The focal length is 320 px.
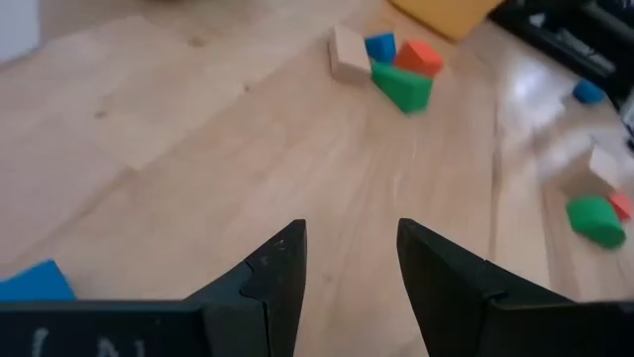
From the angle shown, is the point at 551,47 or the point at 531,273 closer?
the point at 531,273

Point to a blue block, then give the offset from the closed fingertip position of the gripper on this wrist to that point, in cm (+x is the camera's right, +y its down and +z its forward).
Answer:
(38,283), offset (-10.2, 1.4, -0.6)

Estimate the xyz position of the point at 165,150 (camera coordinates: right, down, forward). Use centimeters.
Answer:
(-7.5, -1.5, 15.6)

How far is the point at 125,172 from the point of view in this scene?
14.1 cm

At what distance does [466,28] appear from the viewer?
395mm

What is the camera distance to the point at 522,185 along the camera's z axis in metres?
0.265

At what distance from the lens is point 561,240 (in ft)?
0.782

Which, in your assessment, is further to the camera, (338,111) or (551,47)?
(551,47)

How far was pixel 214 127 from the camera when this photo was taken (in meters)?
0.176

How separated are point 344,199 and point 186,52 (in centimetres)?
13.9

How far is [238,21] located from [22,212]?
197 millimetres

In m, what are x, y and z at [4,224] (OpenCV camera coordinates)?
(-0.111, 0.015, 0.112)

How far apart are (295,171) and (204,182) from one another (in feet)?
0.163

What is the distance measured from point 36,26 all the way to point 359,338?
0.698 feet

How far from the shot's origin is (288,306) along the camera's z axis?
77mm

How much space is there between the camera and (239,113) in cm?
19.0

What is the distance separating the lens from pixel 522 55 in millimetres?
513

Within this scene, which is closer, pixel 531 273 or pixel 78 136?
pixel 78 136
